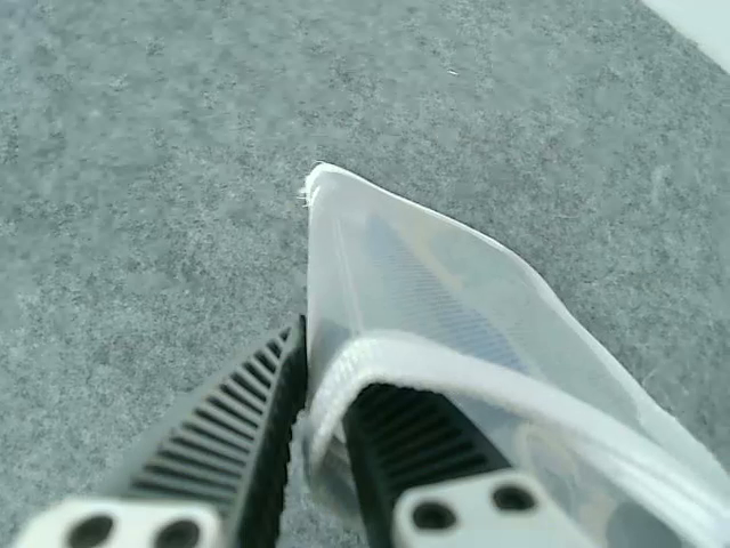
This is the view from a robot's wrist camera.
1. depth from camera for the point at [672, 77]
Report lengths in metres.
The camera depth at the point at [672, 77] is 0.33 m.
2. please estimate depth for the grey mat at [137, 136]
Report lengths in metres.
From where the picture was taken, the grey mat at [137, 136] is about 0.26 m away.
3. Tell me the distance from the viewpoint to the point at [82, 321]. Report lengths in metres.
The estimated depth of the point at [82, 321] from the camera is 0.24 m.
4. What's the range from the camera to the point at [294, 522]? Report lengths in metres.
The estimated depth of the point at [294, 522] from the camera is 0.25 m.
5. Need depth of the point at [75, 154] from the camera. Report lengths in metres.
Judging by eye, the point at [75, 154] is 0.25 m from the camera.
